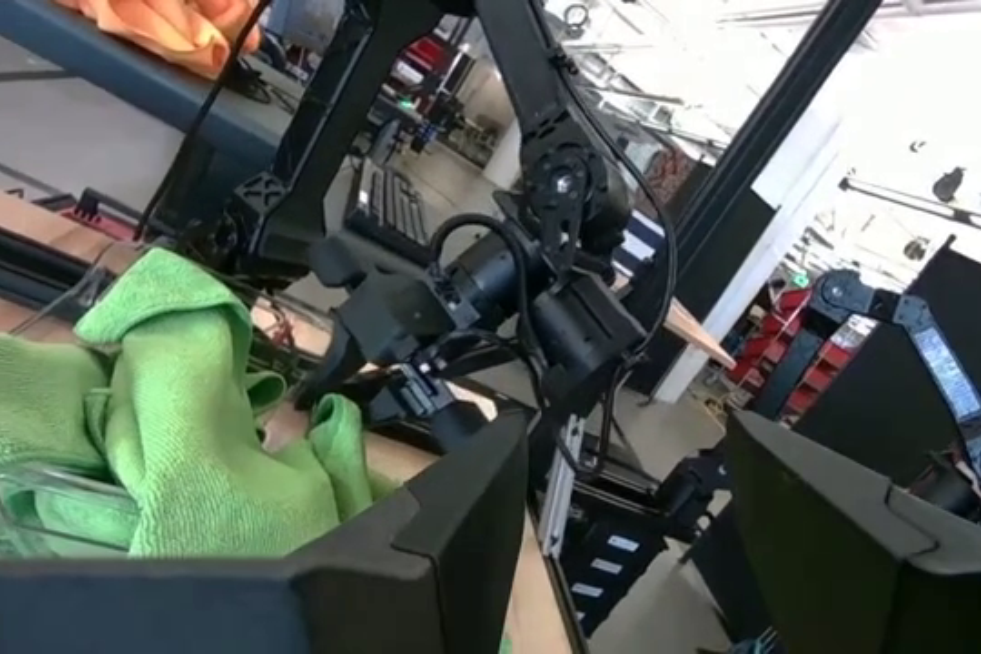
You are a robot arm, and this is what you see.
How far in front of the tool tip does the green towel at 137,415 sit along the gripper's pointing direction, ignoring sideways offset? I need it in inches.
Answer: Something like 6.5 in.
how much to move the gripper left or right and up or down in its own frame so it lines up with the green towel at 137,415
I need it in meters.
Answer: Shift 0.233 m to the left and 0.085 m down.
